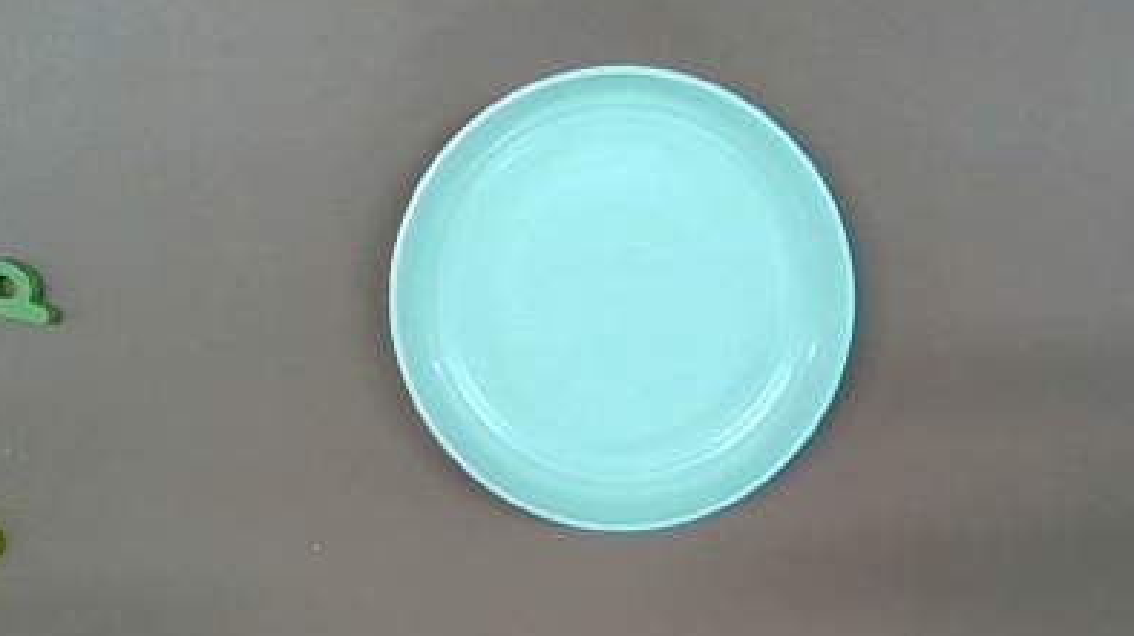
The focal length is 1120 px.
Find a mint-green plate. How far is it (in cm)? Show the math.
Position in the image: (623, 300)
Opposite edges: (389, 297), (853, 297)
Size in pixels = 853 - 389 = 464 px
Real size ≈ 19.8 cm
Distance from the camera = focal length × real size / size in pixels = 1120 × 19.8 / 464 = 47.8 cm
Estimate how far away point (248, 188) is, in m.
0.48
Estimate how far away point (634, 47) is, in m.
0.47
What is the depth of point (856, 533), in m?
0.53
